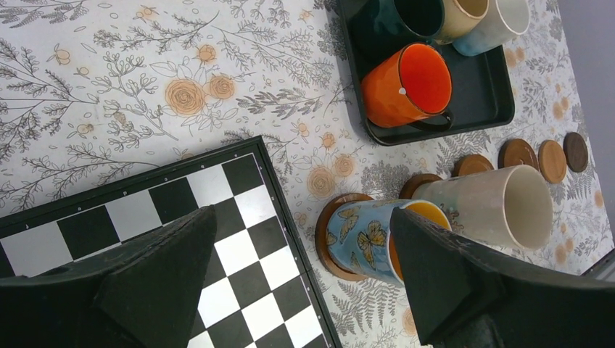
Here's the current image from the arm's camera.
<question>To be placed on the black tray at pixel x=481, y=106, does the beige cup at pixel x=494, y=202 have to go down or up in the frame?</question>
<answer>up</answer>
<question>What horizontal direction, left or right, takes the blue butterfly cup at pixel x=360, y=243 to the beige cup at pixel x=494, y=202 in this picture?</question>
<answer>right</answer>
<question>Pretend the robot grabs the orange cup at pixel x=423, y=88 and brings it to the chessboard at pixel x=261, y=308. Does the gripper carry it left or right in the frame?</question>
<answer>left</answer>
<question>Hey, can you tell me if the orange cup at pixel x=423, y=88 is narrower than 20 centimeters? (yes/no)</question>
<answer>yes</answer>
